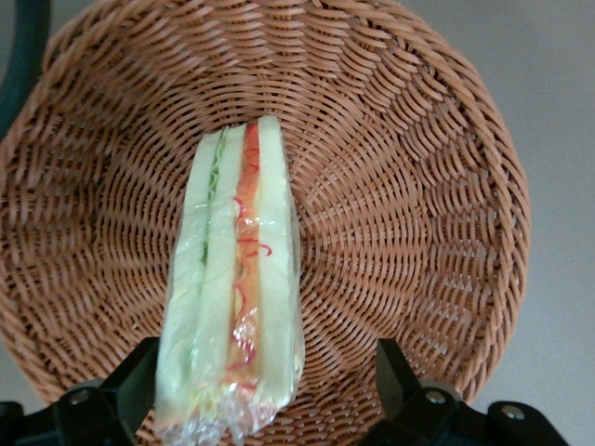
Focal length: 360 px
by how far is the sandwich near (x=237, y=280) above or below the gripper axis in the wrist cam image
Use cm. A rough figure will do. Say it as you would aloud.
Up three centimetres.

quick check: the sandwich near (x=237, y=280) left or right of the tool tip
Left.

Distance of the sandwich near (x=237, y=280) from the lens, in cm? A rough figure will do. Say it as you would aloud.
Fourteen centimetres.

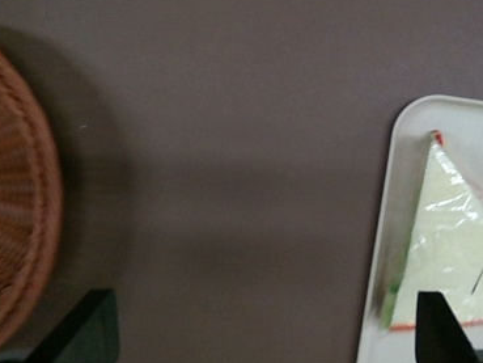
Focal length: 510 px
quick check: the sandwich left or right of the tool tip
Right.

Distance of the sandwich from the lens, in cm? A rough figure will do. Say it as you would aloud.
Thirty-nine centimetres.

